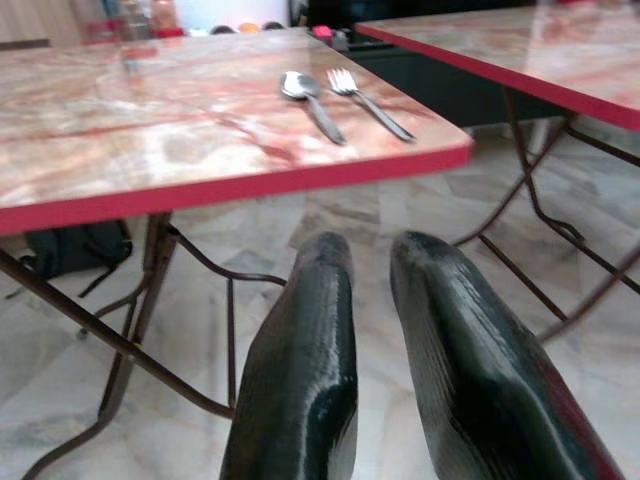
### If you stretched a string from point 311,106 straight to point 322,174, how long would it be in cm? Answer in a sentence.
From point 311,106 to point 322,174 it is 12.9 centimeters.

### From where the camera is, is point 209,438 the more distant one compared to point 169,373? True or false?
True

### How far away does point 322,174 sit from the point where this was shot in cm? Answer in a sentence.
The distance between the lens and point 322,174 is 28.9 centimeters.

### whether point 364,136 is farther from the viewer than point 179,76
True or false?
False

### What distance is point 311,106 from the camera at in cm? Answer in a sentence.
From the lens, point 311,106 is about 38.9 centimeters away.

